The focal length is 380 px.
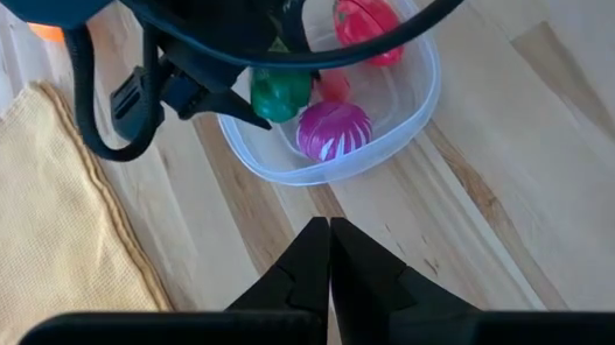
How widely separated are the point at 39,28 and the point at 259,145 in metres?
0.283

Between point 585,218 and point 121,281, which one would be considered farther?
point 121,281

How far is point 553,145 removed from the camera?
254mm

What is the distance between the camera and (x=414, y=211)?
0.876ft

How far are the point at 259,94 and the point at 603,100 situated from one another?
0.753 ft

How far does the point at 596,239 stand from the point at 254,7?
247 mm

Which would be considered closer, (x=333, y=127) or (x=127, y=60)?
(x=333, y=127)

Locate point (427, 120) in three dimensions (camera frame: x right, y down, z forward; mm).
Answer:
(88, -38, 279)

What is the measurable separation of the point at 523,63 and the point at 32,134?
44.3 cm

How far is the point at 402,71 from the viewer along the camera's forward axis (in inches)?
11.49

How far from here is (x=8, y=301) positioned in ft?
1.101

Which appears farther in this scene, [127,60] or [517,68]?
[127,60]

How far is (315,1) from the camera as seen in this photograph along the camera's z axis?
1.060 feet

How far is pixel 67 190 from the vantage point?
0.345 metres

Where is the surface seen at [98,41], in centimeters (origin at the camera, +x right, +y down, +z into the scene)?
(-21.5, -13.5, 38.2)

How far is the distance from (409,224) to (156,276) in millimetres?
203

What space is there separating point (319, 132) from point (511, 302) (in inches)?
6.63

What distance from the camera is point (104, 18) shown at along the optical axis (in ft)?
1.269

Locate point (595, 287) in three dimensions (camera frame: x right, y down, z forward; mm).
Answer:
(175, 70, 231)

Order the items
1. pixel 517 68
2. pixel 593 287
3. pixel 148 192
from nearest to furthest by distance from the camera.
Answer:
pixel 593 287, pixel 517 68, pixel 148 192

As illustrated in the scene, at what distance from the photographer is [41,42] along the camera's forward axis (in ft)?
1.326

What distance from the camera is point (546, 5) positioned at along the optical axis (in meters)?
0.272

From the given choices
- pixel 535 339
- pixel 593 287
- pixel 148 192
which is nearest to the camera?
pixel 535 339
